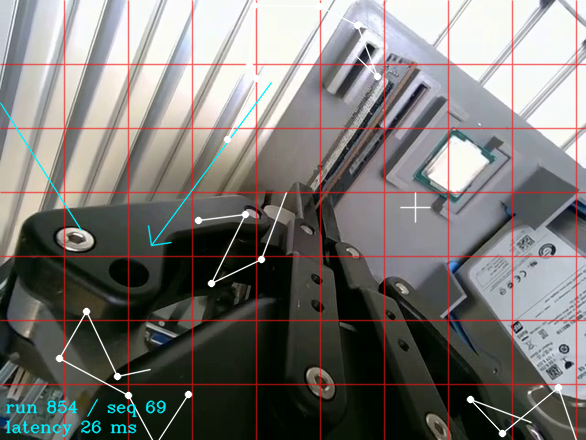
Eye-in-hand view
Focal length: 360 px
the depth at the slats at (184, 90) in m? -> Around 0.217 m.
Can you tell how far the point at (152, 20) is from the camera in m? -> Maybe 0.199 m.
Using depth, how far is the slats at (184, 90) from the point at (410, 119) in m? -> It's about 0.133 m.
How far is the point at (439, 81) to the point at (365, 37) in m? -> About 0.061 m, straight-line.
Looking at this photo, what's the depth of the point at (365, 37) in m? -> About 0.178 m.
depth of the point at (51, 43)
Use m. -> Maybe 0.204 m.
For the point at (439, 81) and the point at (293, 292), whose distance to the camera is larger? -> That would be the point at (439, 81).
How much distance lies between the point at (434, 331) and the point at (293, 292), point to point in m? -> Approximately 0.047 m.
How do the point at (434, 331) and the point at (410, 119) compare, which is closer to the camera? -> The point at (434, 331), I think.
